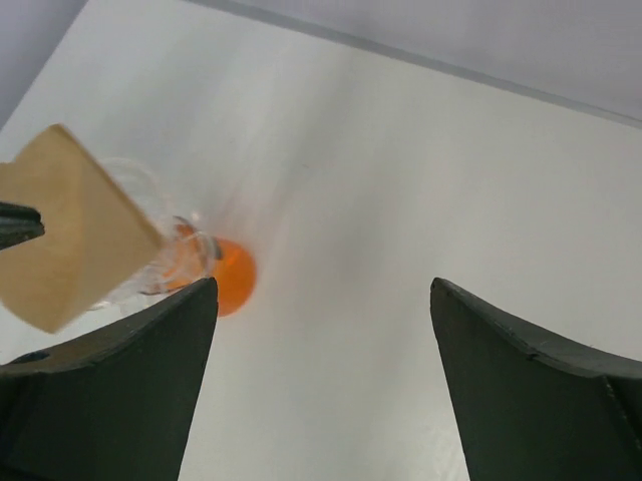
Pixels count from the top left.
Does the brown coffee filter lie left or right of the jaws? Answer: left
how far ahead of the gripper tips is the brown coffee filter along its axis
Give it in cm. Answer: 6.8
